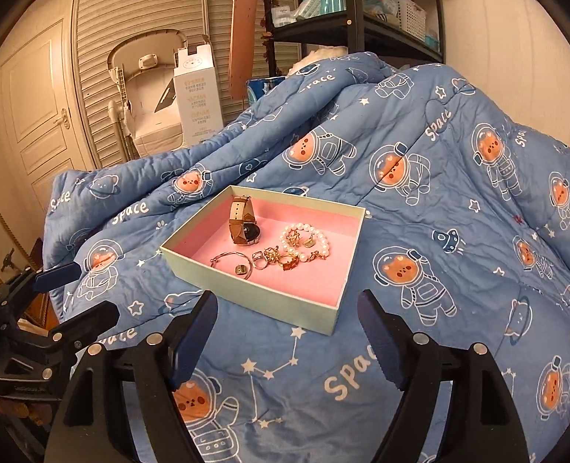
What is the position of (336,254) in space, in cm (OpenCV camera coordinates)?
(6.3, 2.9, 27.4)

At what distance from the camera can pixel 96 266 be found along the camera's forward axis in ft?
0.828

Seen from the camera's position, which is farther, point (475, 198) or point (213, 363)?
point (475, 198)

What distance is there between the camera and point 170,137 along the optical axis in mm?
1019

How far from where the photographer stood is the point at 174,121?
1.013 metres

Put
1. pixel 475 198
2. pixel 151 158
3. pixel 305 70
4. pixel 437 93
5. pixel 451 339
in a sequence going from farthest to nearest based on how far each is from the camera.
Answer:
1. pixel 305 70
2. pixel 151 158
3. pixel 475 198
4. pixel 437 93
5. pixel 451 339

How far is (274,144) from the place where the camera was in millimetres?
372

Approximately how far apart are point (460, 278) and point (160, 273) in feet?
1.241

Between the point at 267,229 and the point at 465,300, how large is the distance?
10.92 inches

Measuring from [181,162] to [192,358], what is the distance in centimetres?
36.8

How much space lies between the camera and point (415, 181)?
304 millimetres

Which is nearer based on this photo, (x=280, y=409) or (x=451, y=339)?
(x=280, y=409)

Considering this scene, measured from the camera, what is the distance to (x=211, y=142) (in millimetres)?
395

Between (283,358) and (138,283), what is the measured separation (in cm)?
19.8

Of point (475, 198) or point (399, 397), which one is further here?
point (475, 198)

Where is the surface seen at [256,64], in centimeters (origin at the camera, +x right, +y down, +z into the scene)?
(-19.9, -116.3, 126.4)

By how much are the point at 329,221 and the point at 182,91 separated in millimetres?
514

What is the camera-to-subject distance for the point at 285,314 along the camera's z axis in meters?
0.195

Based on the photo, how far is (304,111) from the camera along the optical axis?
1.162 feet

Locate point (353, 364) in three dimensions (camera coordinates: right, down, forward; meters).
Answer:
(0.059, 0.115, 0.167)

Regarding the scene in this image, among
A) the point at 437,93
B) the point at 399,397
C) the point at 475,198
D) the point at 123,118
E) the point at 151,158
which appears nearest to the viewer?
the point at 399,397

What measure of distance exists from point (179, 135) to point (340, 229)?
3.649 feet

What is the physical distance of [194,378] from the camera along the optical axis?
159mm
